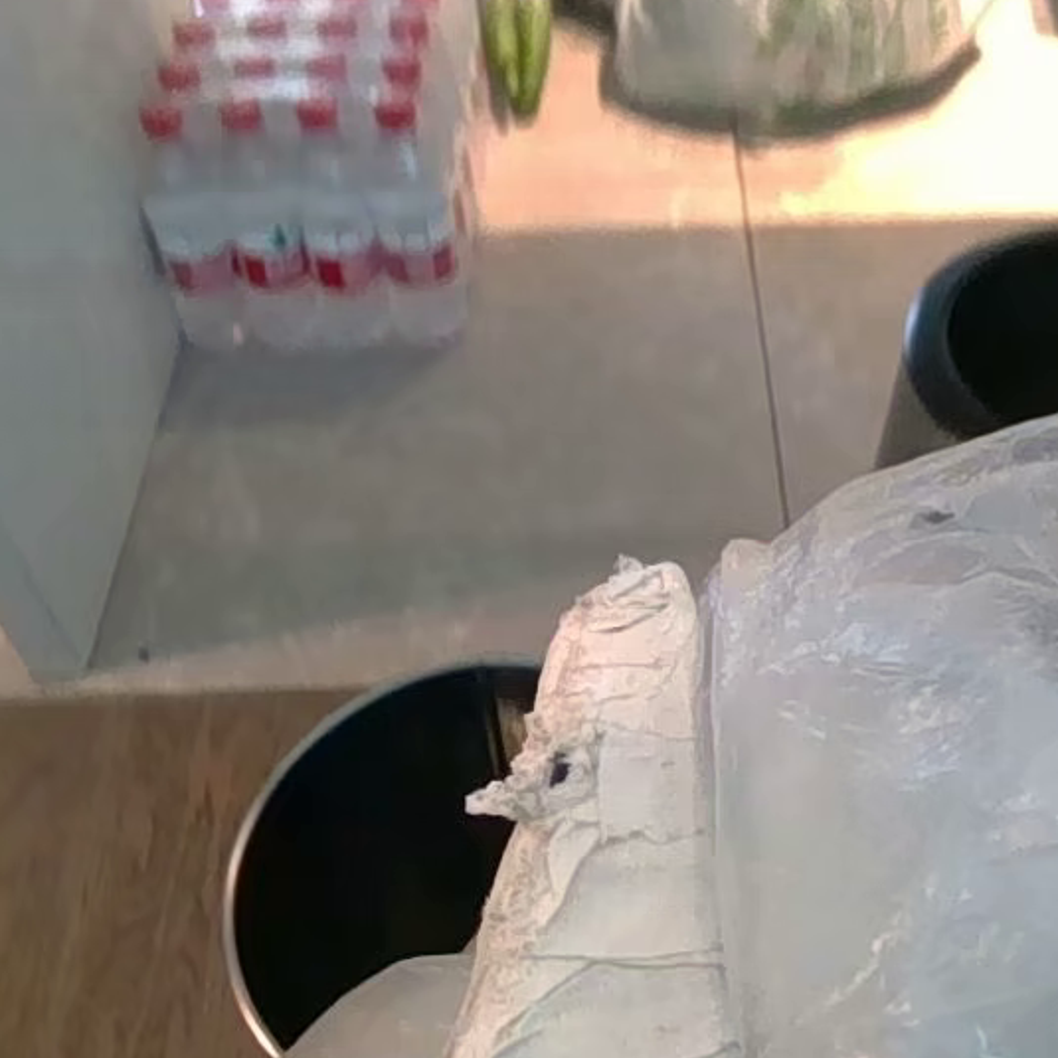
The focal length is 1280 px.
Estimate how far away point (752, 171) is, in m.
1.27
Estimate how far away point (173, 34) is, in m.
1.10
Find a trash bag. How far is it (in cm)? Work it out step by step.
Position in the image: (752, 46)
Edge pixels: (614, 50), (968, 50)
Size in the image = 968 - 614 = 354 px
Physical size ≈ 36.0 cm
Depth = focal length * physical size / size in the image = 1280 * 36.0 / 354 = 130.2 cm
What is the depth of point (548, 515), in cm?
100.0
